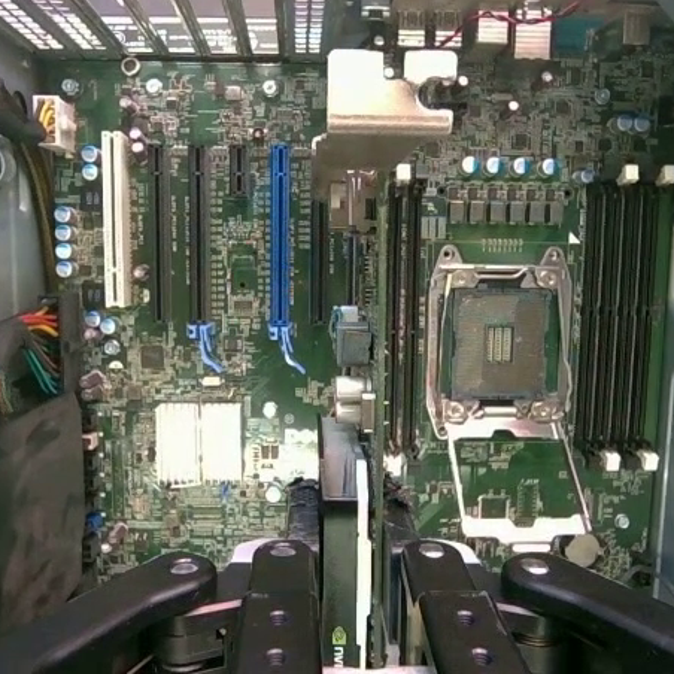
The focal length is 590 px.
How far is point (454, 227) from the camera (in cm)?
30.3
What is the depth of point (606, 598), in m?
0.089
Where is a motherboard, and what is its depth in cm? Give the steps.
Location: (225, 279)
Edge pixels: (86, 332), (664, 302)
Size in pixels = √((664 - 86)² + (332 - 302)²) = 579 px
Physical size ≈ 30.2 cm
Distance from the camera = focal length · physical size / size in pixels = 590 · 30.2 / 579 = 30.8 cm
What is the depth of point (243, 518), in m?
0.316
